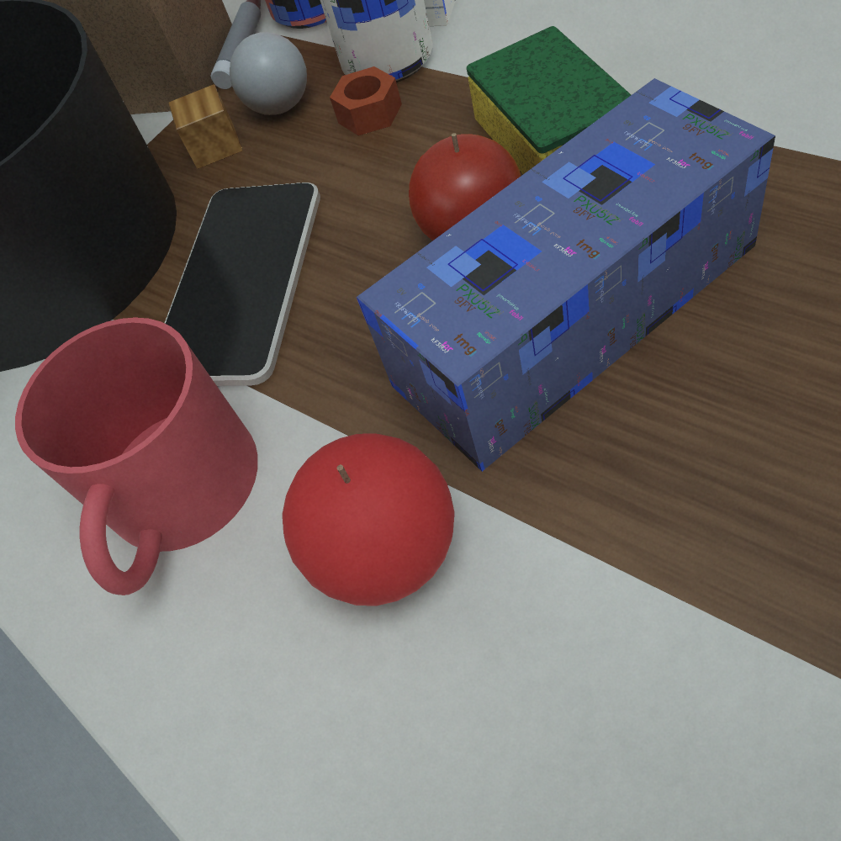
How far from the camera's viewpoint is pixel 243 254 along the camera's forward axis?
1.604 ft

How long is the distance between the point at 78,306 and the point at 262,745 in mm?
274

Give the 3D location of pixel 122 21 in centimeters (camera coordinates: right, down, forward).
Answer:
(-19.7, -26.3, 54.4)

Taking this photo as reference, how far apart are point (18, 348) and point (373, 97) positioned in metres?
0.265

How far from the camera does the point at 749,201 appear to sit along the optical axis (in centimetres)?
39.0

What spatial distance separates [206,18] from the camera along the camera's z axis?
0.598 meters

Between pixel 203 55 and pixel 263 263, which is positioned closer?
pixel 263 263

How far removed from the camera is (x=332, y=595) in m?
0.331

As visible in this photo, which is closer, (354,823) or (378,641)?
(354,823)

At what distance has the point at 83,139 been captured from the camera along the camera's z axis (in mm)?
434

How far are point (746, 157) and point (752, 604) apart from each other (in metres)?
0.193

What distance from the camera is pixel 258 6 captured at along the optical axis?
0.639 meters

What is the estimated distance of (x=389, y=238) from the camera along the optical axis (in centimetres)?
48.3

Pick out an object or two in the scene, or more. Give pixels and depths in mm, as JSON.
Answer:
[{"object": "marker", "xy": [234, 36], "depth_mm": 609}, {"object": "nut", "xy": [368, 108], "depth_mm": 527}]

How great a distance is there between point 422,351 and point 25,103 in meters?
0.390

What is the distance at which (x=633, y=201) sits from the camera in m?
0.362

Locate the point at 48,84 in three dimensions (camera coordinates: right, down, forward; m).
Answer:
(-0.245, -0.221, 0.542)

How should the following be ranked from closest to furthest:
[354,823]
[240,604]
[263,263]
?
[354,823]
[240,604]
[263,263]
